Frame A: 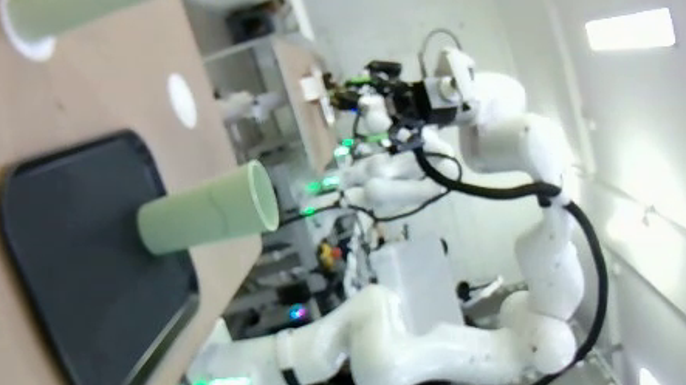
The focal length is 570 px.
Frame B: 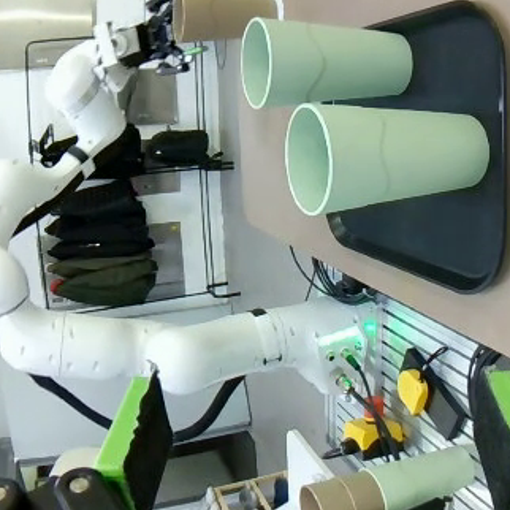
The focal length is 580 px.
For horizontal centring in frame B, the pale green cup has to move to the left.
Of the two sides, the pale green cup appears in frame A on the left.
